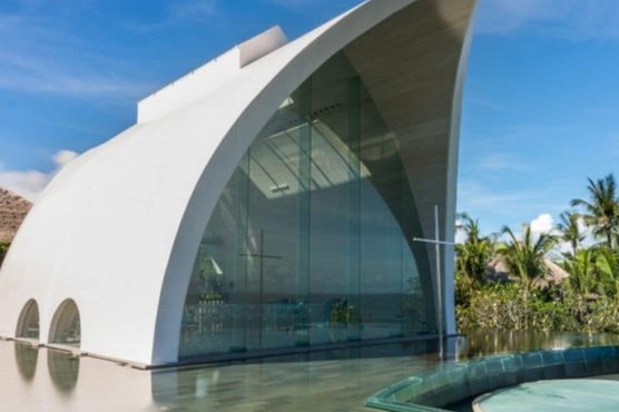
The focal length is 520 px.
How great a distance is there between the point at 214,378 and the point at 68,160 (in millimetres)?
15807

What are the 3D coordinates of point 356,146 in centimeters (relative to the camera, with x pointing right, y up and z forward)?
(133, 158, 1415)

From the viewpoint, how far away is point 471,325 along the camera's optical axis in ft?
63.0

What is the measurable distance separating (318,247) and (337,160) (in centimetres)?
236

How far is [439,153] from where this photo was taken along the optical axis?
15086 mm

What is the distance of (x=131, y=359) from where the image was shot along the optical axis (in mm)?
9618

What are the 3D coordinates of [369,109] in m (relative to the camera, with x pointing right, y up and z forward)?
(1.74, 2.69, 14.84)

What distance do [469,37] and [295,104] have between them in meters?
4.83

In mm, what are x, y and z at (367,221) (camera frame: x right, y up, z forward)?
(1632, -419, 14065)

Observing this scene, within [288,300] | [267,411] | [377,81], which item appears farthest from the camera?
[377,81]

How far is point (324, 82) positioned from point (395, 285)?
19.0 ft

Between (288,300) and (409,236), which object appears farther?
(409,236)

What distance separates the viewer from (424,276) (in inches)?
614

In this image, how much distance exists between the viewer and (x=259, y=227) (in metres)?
11.3

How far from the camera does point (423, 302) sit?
1561 cm

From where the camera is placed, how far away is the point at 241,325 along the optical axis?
1096cm

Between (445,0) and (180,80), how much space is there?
8329 mm

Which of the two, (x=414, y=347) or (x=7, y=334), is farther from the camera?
(x=7, y=334)

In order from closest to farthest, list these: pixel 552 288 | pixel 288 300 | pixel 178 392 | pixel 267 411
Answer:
pixel 267 411 → pixel 178 392 → pixel 288 300 → pixel 552 288

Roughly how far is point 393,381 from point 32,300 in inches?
419

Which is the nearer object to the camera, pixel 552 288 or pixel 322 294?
pixel 322 294

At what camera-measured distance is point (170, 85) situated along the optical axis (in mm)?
17192

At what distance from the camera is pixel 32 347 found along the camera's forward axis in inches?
515
